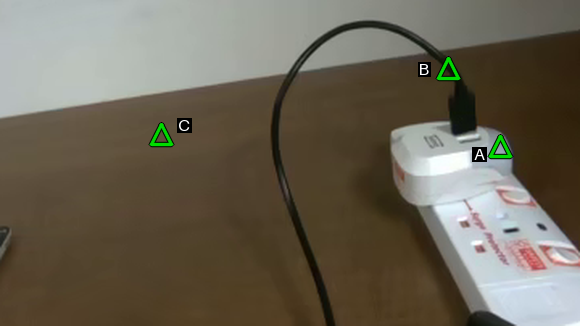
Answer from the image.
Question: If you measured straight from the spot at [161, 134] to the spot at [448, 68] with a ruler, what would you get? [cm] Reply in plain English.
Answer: The vector from the spot at [161, 134] to the spot at [448, 68] has a length of 29.5 cm.

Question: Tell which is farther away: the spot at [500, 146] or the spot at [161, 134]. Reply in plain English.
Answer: Ranking the spot at [500, 146] and the spot at [161, 134] by depth, the farther comes out as the spot at [161, 134].

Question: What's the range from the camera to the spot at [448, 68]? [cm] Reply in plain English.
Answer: The estimated depth of the spot at [448, 68] from the camera is 34.1 cm.

